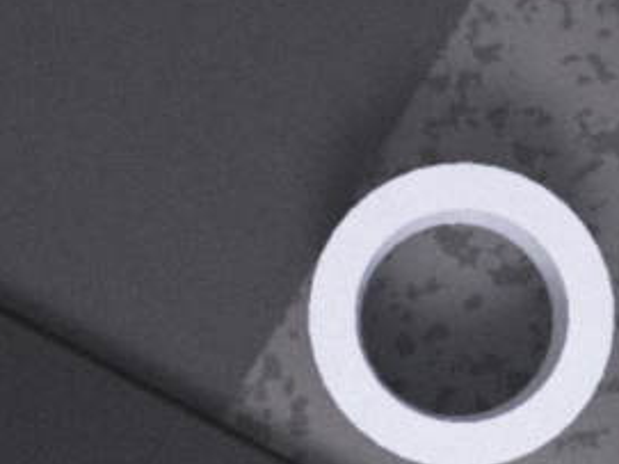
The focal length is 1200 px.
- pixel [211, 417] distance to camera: 468 mm.
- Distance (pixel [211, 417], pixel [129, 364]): 38 mm.
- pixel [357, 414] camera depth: 420 mm.
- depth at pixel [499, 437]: 415 mm.
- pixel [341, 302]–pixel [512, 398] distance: 87 mm.
